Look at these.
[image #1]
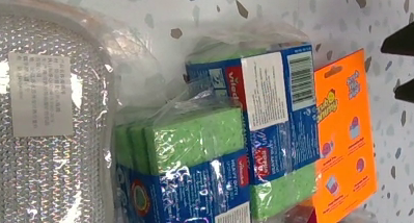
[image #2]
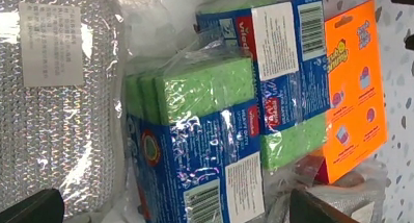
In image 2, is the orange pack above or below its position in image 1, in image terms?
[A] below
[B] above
B
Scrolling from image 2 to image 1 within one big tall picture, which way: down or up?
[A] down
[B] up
B
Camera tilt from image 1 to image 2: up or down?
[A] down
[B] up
A
